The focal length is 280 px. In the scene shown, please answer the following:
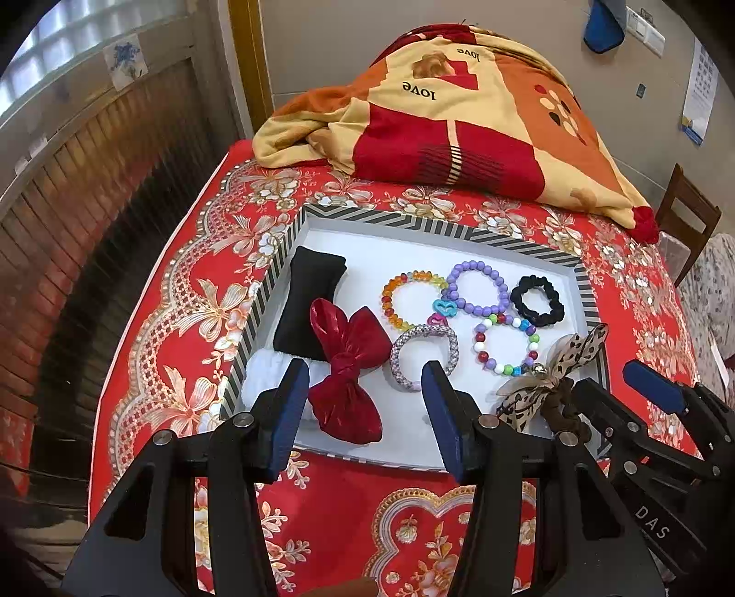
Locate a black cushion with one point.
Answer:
(308,299)

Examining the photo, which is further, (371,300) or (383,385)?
(371,300)

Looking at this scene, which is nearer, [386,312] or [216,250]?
[386,312]

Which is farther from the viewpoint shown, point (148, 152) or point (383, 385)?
point (148, 152)

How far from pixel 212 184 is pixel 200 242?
5.14 inches

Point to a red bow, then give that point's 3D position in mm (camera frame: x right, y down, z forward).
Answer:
(349, 368), at (-9, 45, 186)

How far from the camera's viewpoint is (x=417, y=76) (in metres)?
0.366

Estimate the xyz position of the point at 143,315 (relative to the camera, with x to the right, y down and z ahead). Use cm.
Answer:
(-25.2, 1.7, 25.2)

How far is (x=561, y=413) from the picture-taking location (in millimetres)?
185

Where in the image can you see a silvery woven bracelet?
(397, 347)

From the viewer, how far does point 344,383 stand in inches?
6.98

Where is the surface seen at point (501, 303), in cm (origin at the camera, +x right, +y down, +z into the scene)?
(13.8, 0.3, 25.9)

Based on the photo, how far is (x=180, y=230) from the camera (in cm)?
32.0

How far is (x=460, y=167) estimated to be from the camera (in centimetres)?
32.2

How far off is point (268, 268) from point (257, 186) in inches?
7.60

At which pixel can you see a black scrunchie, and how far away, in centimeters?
[519,294], 25.7 centimeters

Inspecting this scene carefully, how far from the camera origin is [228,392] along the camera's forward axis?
0.183 m

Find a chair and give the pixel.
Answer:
(689,221)

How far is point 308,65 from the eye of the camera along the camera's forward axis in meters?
0.518

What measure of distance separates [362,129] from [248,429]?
15.56 inches

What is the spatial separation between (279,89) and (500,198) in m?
0.630

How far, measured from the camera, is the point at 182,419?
0.657 feet
